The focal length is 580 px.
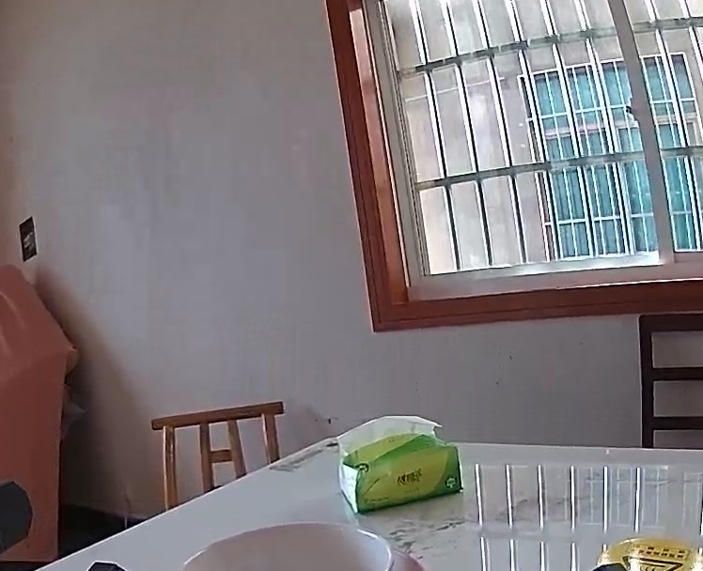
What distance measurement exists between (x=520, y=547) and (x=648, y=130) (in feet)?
3.798

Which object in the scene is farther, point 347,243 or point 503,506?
point 347,243

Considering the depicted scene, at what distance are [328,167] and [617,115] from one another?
2.629ft

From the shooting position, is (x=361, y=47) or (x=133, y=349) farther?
(x=133, y=349)

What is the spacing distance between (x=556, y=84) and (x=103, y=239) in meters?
1.731

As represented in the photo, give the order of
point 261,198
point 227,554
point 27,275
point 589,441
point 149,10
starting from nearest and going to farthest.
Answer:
point 227,554 < point 589,441 < point 261,198 < point 149,10 < point 27,275

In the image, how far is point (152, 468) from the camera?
2103 mm

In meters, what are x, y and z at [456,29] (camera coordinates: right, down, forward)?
(0.303, -0.783, 1.604)

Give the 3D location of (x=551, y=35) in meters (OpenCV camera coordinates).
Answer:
(0.542, -0.727, 1.454)

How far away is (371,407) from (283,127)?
861 millimetres

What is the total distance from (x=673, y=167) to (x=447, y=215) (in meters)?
0.662

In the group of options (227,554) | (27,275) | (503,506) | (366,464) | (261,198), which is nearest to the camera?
(227,554)

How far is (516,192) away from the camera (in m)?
1.558

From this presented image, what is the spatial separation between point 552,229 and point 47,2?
2.636 metres

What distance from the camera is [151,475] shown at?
6.940 ft

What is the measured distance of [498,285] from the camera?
4.714 feet

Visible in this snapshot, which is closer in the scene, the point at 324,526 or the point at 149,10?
the point at 324,526

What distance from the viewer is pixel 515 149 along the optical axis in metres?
1.548

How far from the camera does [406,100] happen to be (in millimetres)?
1714

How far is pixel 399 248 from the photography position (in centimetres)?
160.5

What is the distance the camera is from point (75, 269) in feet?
7.583

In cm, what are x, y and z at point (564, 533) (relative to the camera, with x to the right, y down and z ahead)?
(20.7, 23.2, 49.1)

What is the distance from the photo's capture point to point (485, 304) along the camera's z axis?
4.548 ft
